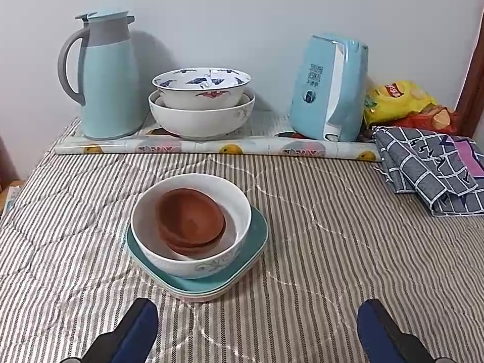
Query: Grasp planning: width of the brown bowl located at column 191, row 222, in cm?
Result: 7.1 centimeters
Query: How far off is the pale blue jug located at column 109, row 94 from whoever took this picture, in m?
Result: 0.475 meters
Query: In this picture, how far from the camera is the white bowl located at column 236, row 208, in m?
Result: 0.331 meters
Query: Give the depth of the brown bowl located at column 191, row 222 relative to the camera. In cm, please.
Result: 32.2 centimeters
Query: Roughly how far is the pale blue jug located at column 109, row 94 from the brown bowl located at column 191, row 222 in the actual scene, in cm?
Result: 33.4 centimeters
